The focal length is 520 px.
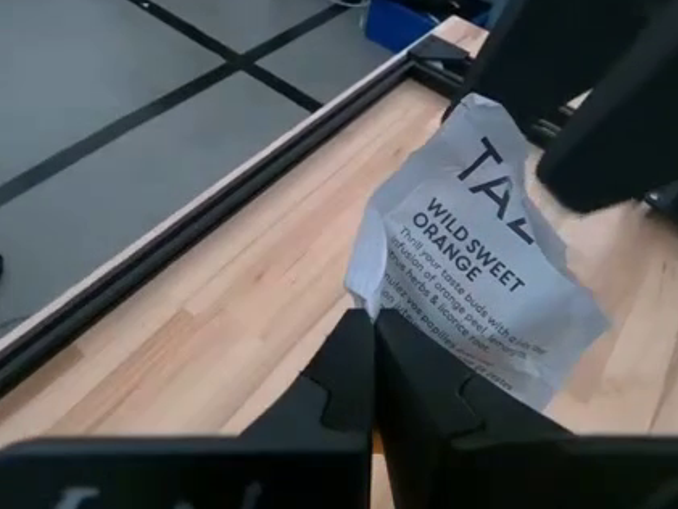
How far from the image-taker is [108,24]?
82.03 inches

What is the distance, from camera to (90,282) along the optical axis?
409mm

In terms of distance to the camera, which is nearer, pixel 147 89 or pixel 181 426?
pixel 181 426

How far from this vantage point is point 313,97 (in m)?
1.974

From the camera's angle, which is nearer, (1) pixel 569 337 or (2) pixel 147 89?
(1) pixel 569 337

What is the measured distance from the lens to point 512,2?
0.405 feet

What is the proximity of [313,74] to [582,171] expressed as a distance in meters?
2.102

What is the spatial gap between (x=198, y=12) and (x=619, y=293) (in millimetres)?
2224

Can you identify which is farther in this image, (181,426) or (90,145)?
(90,145)

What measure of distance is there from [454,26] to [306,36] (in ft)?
5.377

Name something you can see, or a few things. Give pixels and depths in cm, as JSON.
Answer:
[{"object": "white tea sachet", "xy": [483, 274], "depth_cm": 10.9}]

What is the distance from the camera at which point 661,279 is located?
512 millimetres

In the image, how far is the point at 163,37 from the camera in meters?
2.074

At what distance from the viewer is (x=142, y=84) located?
1883 millimetres

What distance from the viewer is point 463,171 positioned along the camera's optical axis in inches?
4.25

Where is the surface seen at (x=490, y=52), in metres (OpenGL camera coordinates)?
(0.035, 0.047, -0.122)

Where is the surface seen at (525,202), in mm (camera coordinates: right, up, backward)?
(39, 11, -110)

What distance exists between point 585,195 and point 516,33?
5.4 cm
